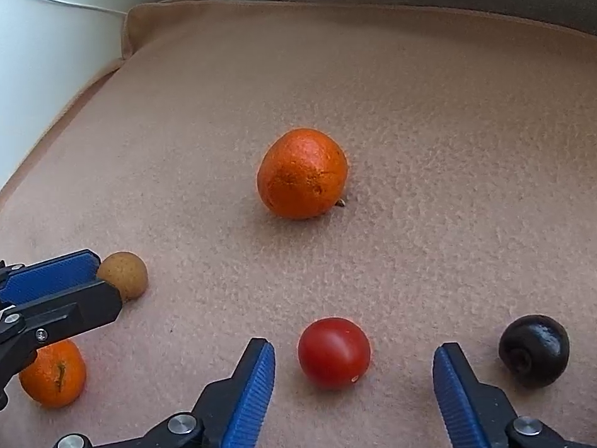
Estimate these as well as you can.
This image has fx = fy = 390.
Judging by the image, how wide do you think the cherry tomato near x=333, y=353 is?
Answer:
2.4 cm
